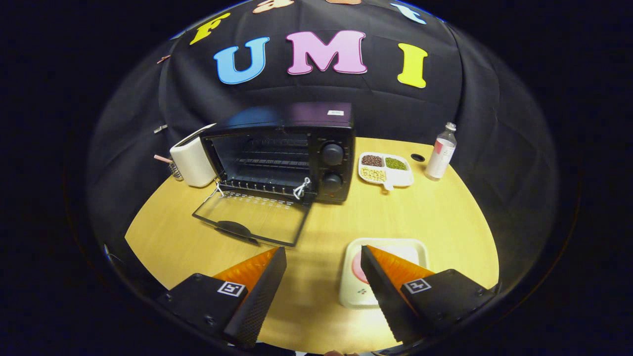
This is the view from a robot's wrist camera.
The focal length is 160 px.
Q: Estimate how far from the lens the round wooden table at pixel 435,218 is.
A) 6 inches B) 12 inches
A: B)
Q: closest to cam between the cream square tray at pixel 351,291 and the white rectangular container at pixel 190,160?
A) the cream square tray B) the white rectangular container
A: A)
Q: Q: distance between the cream square tray at pixel 351,291 and the round wooden table at pixel 435,218?
A) 3 inches B) 10 inches C) 6 inches D) 18 inches
A: B)
Q: What's the distance to the surface at 315,65 from the camera position?
A) 20 inches B) 3 inches C) 11 inches D) 6 inches
A: A)
